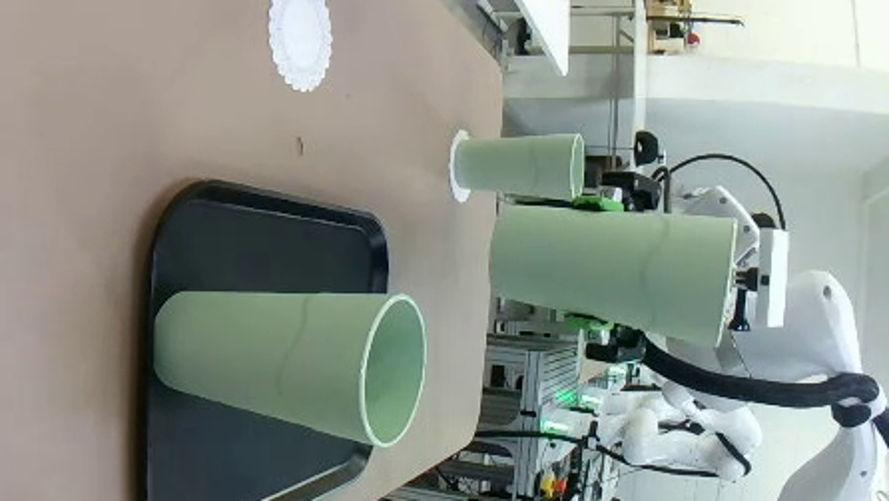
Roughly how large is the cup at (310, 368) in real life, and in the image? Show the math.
True span ≈ 17.0 cm
Edge pixels: (153, 367), (423, 370)
Apparent span = √((423 − 153)² + (370 − 367)²) = 270 px
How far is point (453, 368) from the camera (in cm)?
99.1
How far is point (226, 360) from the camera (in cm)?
40.5
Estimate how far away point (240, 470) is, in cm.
54.3
